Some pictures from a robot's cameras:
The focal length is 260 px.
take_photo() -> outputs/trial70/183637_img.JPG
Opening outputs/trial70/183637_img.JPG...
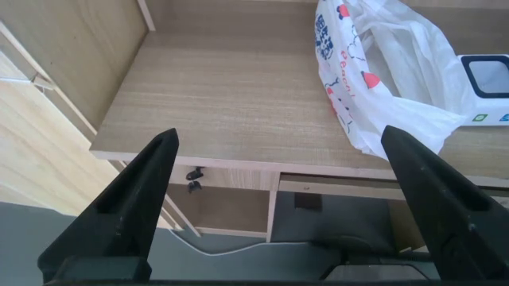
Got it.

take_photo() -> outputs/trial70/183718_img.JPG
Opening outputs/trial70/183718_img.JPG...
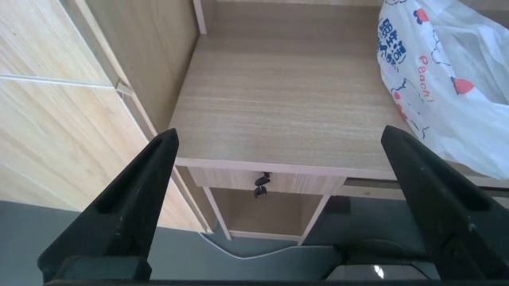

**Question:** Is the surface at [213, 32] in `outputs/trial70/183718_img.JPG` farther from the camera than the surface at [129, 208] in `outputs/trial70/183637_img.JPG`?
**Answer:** yes

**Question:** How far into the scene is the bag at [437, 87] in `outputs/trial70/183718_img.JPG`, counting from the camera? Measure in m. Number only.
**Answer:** 0.366

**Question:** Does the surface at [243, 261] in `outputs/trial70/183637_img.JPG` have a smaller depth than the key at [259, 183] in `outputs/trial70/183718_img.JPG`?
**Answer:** no

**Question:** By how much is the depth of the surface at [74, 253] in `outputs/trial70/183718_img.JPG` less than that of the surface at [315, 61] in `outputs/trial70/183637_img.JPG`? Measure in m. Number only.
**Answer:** 0.456

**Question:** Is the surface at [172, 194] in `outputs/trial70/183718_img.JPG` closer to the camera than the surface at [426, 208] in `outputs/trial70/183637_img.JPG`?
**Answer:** no

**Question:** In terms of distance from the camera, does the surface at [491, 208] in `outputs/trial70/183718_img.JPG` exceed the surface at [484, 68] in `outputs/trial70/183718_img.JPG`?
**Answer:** no

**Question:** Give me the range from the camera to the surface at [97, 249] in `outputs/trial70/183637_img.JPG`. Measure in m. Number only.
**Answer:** 0.069

